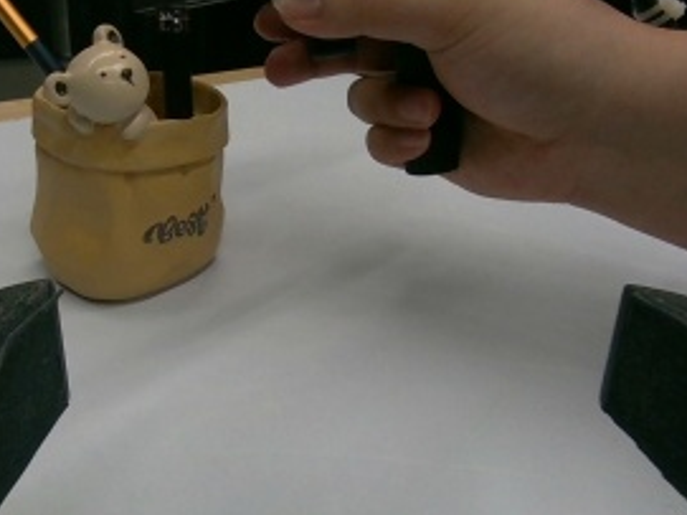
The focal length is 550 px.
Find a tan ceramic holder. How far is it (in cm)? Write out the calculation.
Position in the image: (128, 206)
Endpoints: (39, 184), (219, 188)
Span in the image = √((219 - 39)² + (188 - 184)²) = 180 px
Real span ≈ 7.2 cm
Depth = focal length · real span / span in the image = 550 · 7.2 / 180 = 22.0 cm
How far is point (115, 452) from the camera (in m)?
0.172
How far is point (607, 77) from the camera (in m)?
0.186
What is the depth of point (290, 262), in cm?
28.0
